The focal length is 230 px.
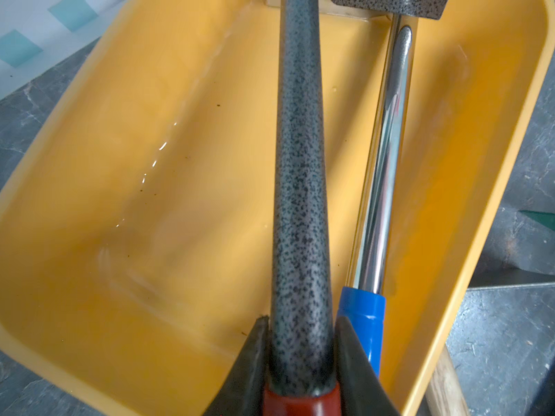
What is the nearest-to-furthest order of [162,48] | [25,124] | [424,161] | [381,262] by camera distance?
[381,262] → [162,48] → [424,161] → [25,124]

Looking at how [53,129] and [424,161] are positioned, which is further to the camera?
[424,161]

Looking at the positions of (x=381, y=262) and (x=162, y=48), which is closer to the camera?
(x=381, y=262)

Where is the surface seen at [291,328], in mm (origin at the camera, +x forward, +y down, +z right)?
(72, 35, 5)

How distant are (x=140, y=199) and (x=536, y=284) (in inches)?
13.72

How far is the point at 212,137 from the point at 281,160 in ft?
0.433

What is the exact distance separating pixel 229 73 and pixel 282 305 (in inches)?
7.87

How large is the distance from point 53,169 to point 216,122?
0.108m

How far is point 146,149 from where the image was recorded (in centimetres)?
19.6

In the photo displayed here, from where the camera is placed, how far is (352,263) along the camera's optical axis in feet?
0.431

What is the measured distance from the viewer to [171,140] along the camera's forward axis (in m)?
0.204

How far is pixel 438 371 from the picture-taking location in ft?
0.523

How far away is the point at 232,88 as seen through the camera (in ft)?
0.687

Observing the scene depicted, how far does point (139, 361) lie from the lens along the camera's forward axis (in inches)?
5.89

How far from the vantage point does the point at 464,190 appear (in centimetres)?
14.6

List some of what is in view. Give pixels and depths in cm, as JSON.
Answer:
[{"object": "small hoe", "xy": [300, 181], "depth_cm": 8.8}, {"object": "yellow storage box", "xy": [128, 162], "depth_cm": 18.9}]

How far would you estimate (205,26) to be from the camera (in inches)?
7.62

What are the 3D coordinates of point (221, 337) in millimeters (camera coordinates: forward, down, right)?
(190, 95, -43)
